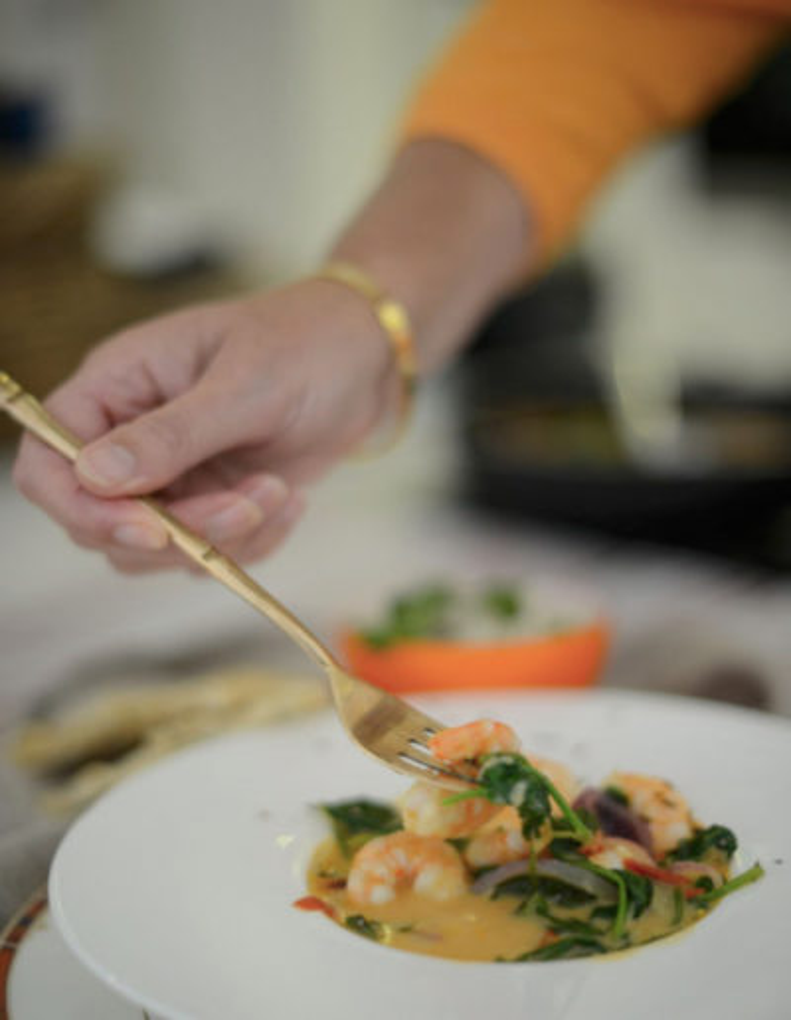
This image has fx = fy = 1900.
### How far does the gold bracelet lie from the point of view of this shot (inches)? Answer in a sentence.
The gold bracelet has a depth from the camera of 30.3 inches.

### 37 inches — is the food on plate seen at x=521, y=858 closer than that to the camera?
yes

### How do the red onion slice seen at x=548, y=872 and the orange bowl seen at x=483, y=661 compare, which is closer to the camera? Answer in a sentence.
In the depth comparison of the red onion slice seen at x=548, y=872 and the orange bowl seen at x=483, y=661, the closer one is the red onion slice.

